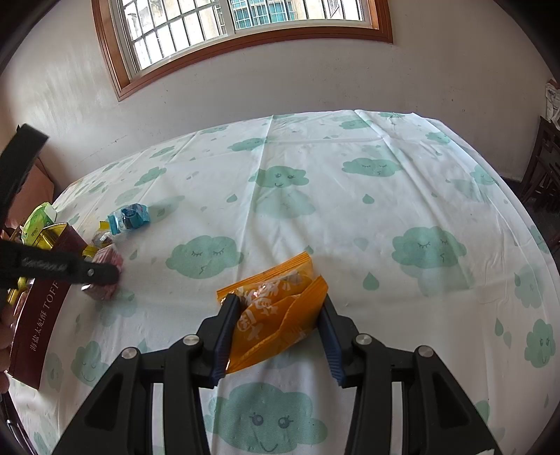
<question>Find the distance between the surface at x=96, y=272 and the camera. I need it in centimetres.</question>
<answer>12.8 cm</answer>
<question>Estimate the camera's range to the surface at x=454, y=184. I need it in centimetres.</question>
<answer>17.8 cm</answer>
<question>Can you tell me whether the surface at x=419, y=170 or the surface at x=244, y=381 is closer to the camera?</question>
<answer>the surface at x=244, y=381</answer>
